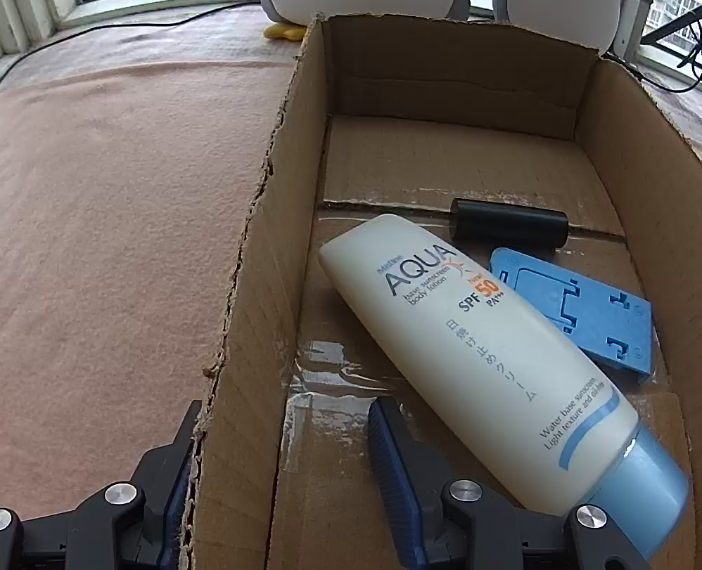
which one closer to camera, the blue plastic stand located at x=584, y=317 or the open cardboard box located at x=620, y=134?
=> blue plastic stand
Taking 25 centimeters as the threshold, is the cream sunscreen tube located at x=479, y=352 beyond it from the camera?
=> No.
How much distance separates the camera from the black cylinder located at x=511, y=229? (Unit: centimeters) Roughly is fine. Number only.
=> 17
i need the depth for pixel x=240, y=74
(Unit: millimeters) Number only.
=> 271
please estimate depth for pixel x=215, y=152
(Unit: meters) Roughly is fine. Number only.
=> 0.21
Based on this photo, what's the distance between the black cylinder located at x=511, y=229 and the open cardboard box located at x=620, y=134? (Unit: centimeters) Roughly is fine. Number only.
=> 10
